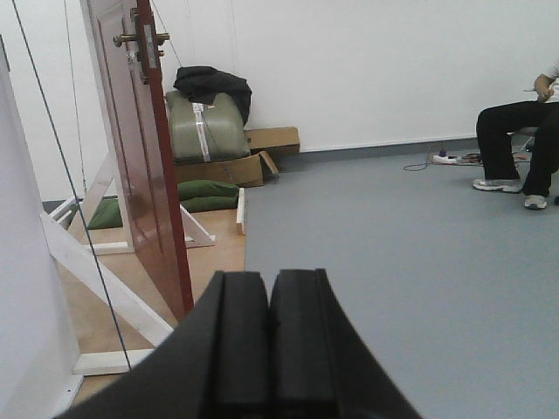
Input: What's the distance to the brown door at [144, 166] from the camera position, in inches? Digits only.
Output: 65.4
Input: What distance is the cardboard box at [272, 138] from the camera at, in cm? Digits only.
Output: 355.9
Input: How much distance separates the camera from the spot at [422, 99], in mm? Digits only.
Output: 3757
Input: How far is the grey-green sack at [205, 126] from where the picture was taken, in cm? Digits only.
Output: 323.9
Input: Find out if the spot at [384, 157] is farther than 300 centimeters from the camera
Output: Yes
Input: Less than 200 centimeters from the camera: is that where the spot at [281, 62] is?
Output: No
